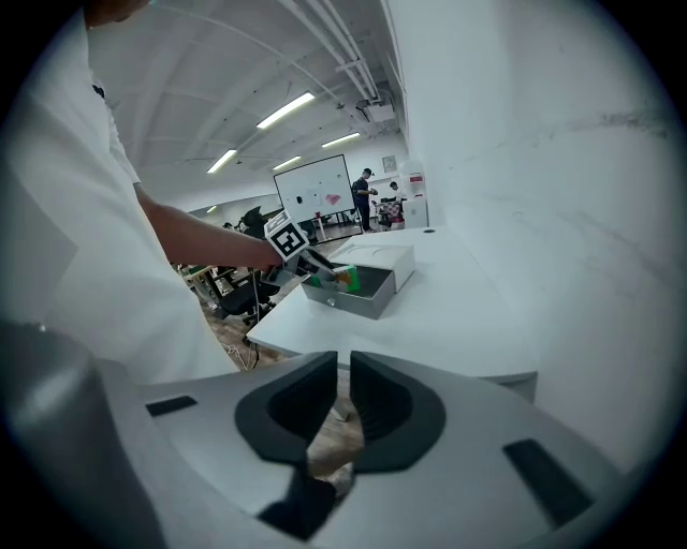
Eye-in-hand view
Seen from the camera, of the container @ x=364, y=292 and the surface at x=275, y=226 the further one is the container @ x=364, y=292.
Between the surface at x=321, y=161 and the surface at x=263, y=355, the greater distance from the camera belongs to the surface at x=321, y=161.
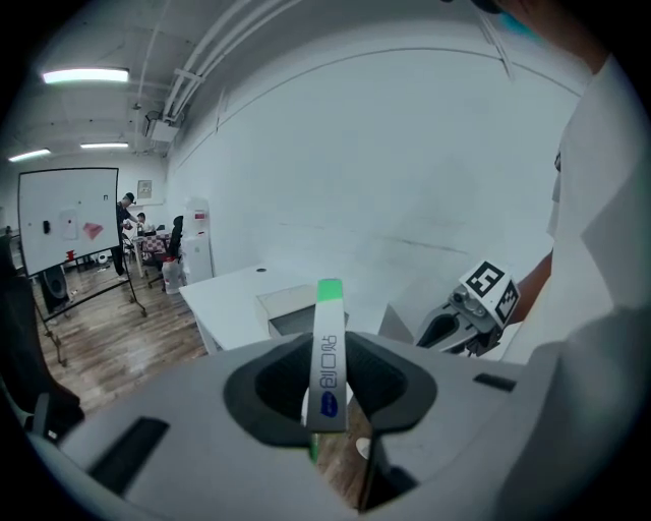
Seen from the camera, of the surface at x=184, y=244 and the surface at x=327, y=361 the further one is the surface at x=184, y=244.
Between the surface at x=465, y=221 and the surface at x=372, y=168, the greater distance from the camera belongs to the surface at x=372, y=168.
